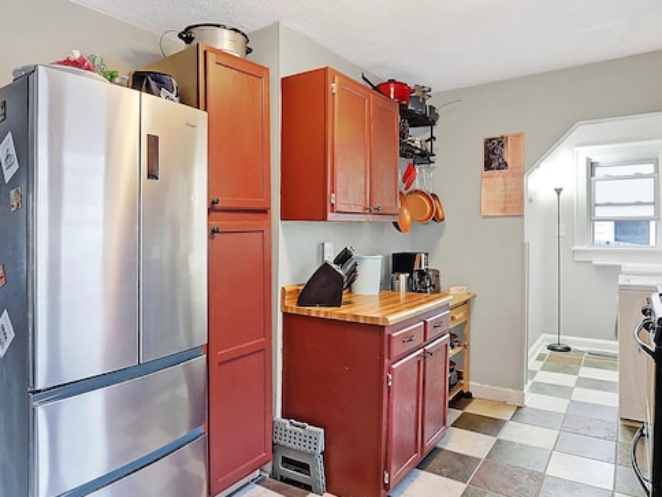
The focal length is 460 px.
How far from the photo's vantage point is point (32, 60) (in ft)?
6.62

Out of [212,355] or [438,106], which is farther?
[438,106]

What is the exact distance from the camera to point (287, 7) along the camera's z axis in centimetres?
236

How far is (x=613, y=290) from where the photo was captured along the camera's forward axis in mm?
5008

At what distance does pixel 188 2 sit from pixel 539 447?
319cm

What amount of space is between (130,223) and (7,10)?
118 centimetres

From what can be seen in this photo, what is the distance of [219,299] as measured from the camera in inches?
85.1

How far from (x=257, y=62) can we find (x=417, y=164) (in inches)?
66.8

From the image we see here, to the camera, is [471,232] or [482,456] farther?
[471,232]

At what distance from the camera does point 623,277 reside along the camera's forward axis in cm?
343

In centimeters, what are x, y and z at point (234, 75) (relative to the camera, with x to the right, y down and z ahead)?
(-46, -82, 220)

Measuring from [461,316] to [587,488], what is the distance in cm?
137

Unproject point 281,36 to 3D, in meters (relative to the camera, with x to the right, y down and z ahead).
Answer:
(-0.28, -1.17, 2.54)

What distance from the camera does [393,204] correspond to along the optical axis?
313 cm

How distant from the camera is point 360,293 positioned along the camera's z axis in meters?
2.95

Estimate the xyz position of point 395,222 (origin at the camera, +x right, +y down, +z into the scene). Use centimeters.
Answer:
(48, -19, 348)

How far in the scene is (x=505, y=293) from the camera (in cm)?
356

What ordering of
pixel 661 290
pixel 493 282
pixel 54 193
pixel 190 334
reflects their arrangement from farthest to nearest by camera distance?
1. pixel 493 282
2. pixel 661 290
3. pixel 190 334
4. pixel 54 193

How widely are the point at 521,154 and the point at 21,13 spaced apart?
3.15 meters

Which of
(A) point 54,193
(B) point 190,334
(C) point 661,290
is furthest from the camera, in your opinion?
(C) point 661,290

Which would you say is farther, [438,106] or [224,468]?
[438,106]

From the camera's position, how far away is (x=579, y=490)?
240 centimetres

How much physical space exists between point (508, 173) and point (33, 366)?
3.21m
